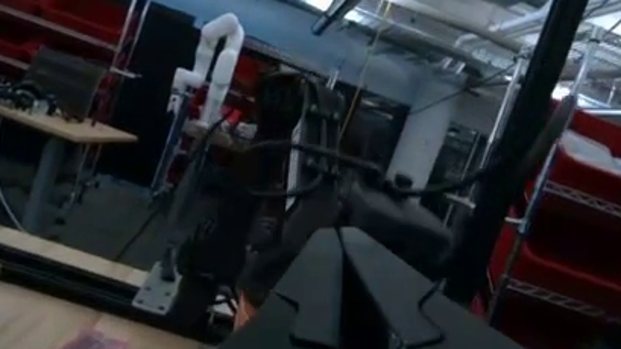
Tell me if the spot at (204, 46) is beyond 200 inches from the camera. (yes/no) No.
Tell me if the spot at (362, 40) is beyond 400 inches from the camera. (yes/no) No.
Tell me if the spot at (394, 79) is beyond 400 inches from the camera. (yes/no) No.
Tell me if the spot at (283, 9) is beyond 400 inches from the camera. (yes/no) No.
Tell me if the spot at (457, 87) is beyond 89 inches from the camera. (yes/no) Yes.
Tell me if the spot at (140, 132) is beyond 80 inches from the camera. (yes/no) Yes.
